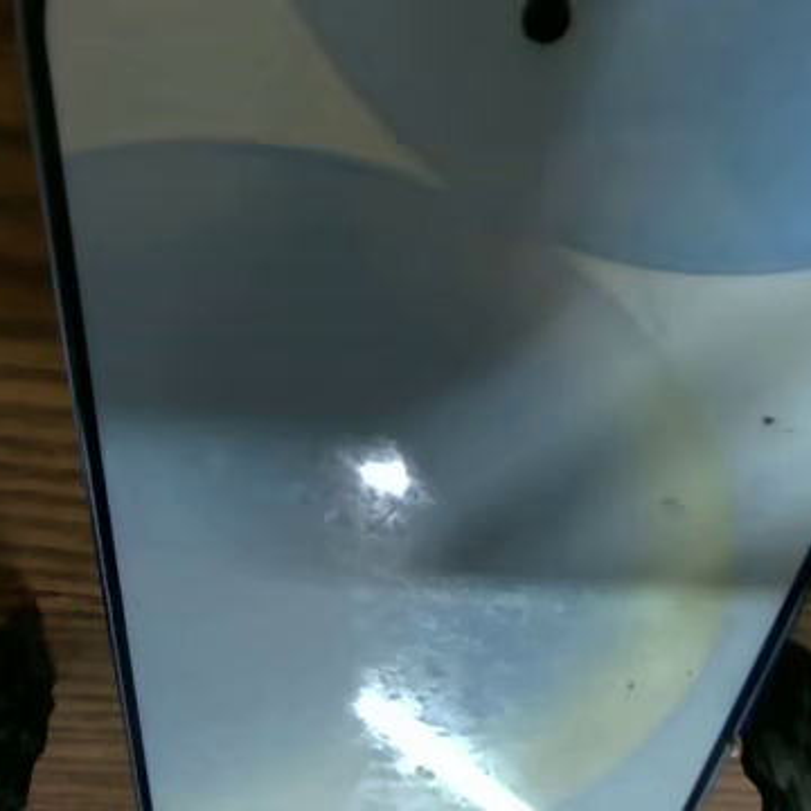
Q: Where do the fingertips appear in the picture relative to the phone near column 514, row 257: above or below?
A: below
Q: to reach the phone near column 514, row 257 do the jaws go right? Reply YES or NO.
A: YES
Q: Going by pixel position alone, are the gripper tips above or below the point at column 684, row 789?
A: above
